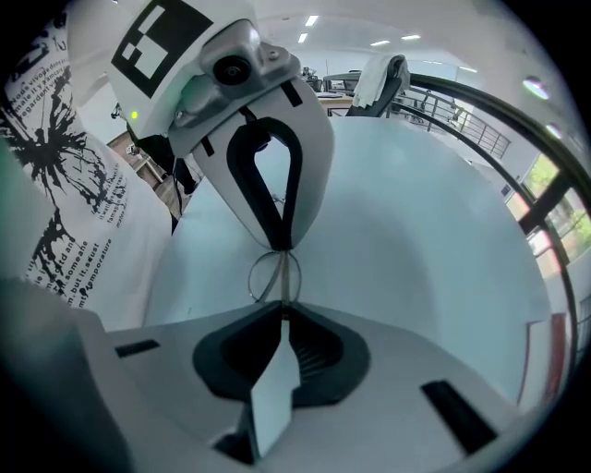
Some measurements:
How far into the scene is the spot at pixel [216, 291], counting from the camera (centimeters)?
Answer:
14.9 cm
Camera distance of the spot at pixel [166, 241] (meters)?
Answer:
0.216 m
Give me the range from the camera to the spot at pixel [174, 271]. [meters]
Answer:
0.176 m
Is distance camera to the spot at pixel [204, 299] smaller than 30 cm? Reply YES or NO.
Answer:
YES
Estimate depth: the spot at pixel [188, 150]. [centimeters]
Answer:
9.9 cm
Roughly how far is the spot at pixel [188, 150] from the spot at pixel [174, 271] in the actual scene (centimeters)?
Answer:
17.6 cm
